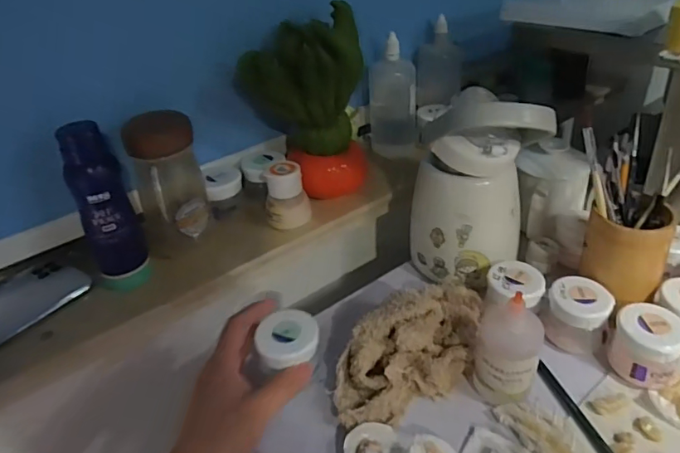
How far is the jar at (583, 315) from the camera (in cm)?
45.4
